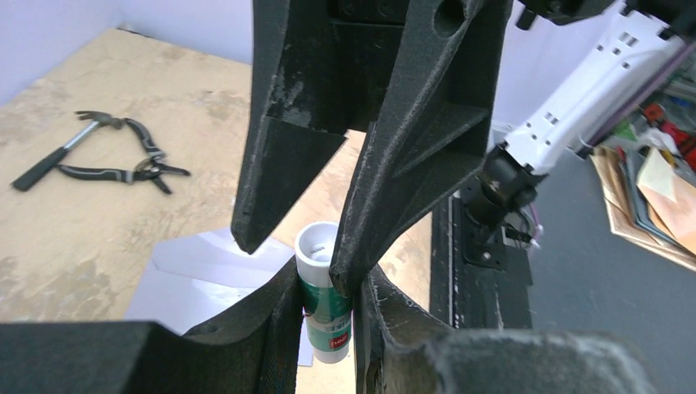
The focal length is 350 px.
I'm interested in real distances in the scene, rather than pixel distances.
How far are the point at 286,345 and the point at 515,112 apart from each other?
80.1cm

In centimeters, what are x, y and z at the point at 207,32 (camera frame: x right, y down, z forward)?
(-31.0, -35.6, 74.2)

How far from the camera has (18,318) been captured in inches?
14.86

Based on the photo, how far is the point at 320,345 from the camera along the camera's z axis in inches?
5.57

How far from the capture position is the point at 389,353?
0.224 ft

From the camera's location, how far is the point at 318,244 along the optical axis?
0.119 m

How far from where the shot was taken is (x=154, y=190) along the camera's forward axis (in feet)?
1.666

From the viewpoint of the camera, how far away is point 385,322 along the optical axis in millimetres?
83

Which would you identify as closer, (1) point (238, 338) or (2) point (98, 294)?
(1) point (238, 338)

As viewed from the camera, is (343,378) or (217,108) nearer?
(343,378)

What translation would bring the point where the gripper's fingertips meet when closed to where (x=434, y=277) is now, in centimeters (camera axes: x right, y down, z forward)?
(12.7, 9.0, 37.0)

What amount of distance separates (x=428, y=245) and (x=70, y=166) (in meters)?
0.534

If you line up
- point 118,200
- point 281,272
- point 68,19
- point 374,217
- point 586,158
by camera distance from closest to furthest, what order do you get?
point 374,217 < point 281,272 < point 118,200 < point 68,19 < point 586,158

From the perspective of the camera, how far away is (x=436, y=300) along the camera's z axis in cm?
49.5

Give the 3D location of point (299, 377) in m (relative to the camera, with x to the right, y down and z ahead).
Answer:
(-0.062, 0.202, 0.400)

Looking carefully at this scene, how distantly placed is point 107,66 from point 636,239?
3.353 feet

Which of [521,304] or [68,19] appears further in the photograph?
[68,19]

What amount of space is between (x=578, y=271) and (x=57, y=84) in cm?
92.5

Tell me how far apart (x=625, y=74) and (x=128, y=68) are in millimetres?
782

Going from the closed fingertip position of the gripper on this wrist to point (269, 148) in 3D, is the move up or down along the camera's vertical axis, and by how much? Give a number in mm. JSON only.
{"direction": "up", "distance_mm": 41}

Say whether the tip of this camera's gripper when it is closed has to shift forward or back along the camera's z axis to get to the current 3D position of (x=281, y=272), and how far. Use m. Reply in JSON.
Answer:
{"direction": "back", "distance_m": 0.025}

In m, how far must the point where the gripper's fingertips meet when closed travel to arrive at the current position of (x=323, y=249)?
0.030

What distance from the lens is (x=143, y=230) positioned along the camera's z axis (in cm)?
46.8

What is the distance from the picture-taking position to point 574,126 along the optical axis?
0.433m

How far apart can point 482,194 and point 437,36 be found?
1.630ft

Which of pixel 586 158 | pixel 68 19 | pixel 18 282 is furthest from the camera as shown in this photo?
pixel 586 158

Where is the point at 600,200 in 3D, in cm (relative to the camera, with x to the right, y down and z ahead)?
(48.3, 0.1, 68.3)
